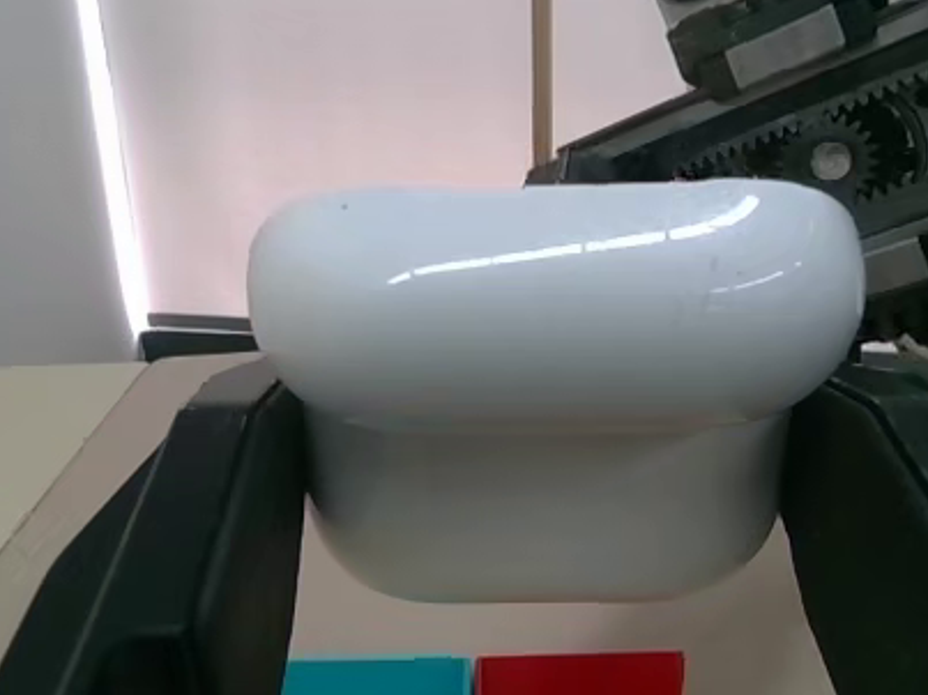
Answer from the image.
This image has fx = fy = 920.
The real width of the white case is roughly 0.045 metres.
